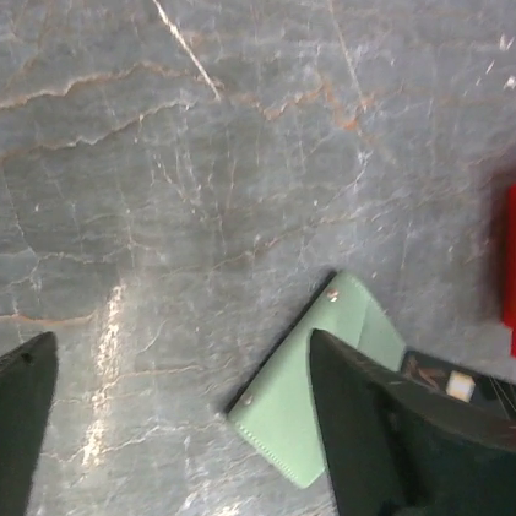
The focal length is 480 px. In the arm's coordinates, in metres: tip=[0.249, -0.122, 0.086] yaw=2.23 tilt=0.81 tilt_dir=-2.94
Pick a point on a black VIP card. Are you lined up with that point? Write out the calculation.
Black VIP card: at (500, 397)
Going straight down, the gripper lands at: (111, 302)
Gap right in the image ≈ 0.211 m
Gap up in the image ≈ -0.065 m
Image right, in the arm's axes = (cos(yaw), sin(yaw)) = (cos(2.23), sin(2.23)) = (-0.612, 0.790)
Image up, in the arm's axes = (-sin(yaw), cos(yaw)) = (-0.790, -0.612)
Move = gap right × image right + gap up × image up = 0.211 × (-0.612, 0.790) + (-0.065) × (-0.790, -0.612) = (-0.078, 0.206) m
Target = tip + move = (0.249, -0.122) + (-0.078, 0.206) = (0.171, 0.084) m
Length of the move = √((-0.078)² + 0.206²) = 0.220 m
Lined up (within 0.02 m)? 0.220 ≥ 0.02, so no
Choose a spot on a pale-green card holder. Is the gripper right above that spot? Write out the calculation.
Pale-green card holder: at (273, 416)
Going straight down, the gripper lands at: (111, 302)
Gap right in the image ≈ 0.082 m
Gap up in the image ≈ -0.066 m
Image right, in the arm's axes = (cos(yaw), sin(yaw)) = (cos(2.23), sin(2.23)) = (-0.612, 0.790)
Image up, in the arm's axes = (-sin(yaw), cos(yaw)) = (-0.790, -0.612)
Move = gap right × image right + gap up × image up = 0.082 × (-0.612, 0.790) + (-0.066) × (-0.790, -0.612) = (0.002, 0.105) m
Target = tip + move = (0.249, -0.122) + (0.002, 0.105) = (0.251, -0.017) m
Length of the move = √(0.002² + 0.105²) = 0.105 m
Lined up (within 0.02 m)? 0.105 ≥ 0.02, so no
